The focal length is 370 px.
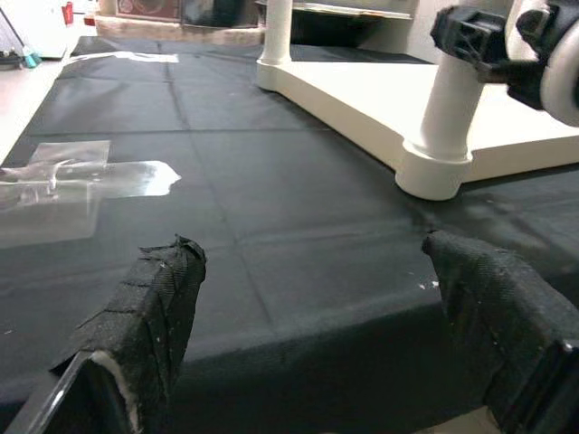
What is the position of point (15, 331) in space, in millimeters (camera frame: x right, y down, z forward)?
(-120, 50, 160)

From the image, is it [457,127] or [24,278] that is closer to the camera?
[24,278]

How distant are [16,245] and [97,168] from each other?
0.101 metres

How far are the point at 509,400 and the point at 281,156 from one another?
0.996 ft

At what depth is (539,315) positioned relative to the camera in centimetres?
6.2

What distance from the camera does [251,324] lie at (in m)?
0.179

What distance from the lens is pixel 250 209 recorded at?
26.7cm

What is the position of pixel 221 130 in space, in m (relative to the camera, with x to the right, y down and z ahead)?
(-0.075, -0.092, 0.392)

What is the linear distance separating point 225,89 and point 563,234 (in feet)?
1.434

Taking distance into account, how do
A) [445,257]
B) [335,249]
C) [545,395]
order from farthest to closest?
[335,249]
[445,257]
[545,395]

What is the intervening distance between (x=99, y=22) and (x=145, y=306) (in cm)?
123.8

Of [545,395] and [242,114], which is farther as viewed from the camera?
[242,114]

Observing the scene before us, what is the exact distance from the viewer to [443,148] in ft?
0.947

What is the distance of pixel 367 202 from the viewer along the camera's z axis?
0.964 ft

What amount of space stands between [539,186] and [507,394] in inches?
13.86

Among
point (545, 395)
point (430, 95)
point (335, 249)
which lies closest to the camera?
point (545, 395)

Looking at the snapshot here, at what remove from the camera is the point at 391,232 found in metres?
0.260

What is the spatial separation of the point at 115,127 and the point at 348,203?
250 millimetres

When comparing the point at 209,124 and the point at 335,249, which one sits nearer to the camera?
the point at 335,249

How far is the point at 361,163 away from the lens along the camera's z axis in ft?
1.188

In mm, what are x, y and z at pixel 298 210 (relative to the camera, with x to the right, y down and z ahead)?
(5, -5, 273)

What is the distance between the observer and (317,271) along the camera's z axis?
21.6 cm

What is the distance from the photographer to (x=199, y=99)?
1.559 feet
